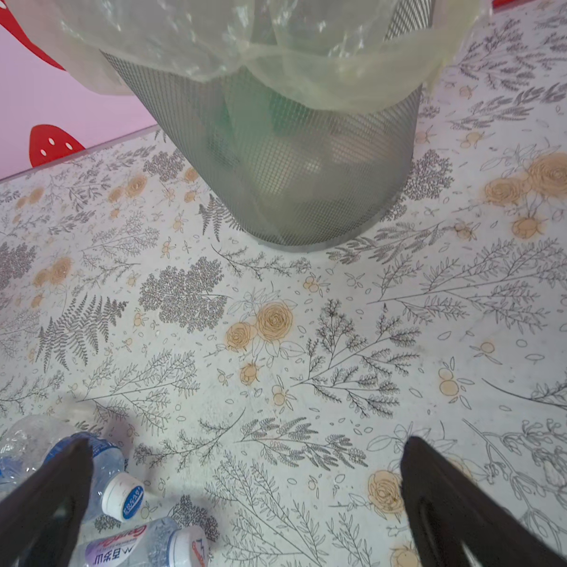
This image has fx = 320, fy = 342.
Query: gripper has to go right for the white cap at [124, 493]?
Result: No.
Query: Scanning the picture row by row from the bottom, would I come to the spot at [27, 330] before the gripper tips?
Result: No.
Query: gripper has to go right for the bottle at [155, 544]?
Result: No.
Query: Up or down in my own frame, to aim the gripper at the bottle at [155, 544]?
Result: Down.
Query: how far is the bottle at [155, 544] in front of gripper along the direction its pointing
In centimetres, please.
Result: About 7.3 centimetres.
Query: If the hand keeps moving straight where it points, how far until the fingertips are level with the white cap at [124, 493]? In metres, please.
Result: About 0.105 metres.
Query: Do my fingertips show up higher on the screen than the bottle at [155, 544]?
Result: Yes.
